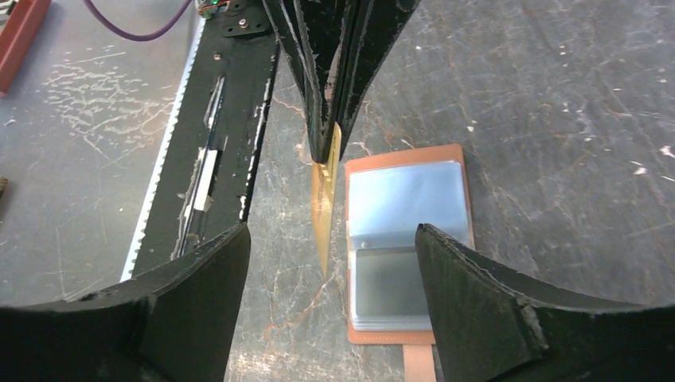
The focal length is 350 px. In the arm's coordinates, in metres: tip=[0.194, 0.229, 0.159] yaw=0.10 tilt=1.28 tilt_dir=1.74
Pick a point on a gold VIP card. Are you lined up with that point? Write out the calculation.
Gold VIP card: pixel (324, 171)
Spot straight below the gripper: (374, 276)
Error right in the picture ≈ -0.004 m
Error up in the picture ≈ 0.031 m
Picture right, in the arm's axes = (cos(yaw), sin(yaw)) = (cos(0.10), sin(0.10)) = (0.995, 0.100)
Picture up, in the arm's axes = (-sin(yaw), cos(yaw)) = (-0.100, 0.995)
Move = error right × picture right + error up × picture up = -0.004 × (0.995, 0.100) + 0.031 × (-0.100, 0.995) = (-0.007, 0.030) m
New position = tip + move = (0.194, 0.229) + (-0.007, 0.030) = (0.187, 0.259) m
Distance to move = √((-0.007)² + 0.030²) = 0.031 m
Lined up (within 0.02 m)? 0.031 ≥ 0.02, so no
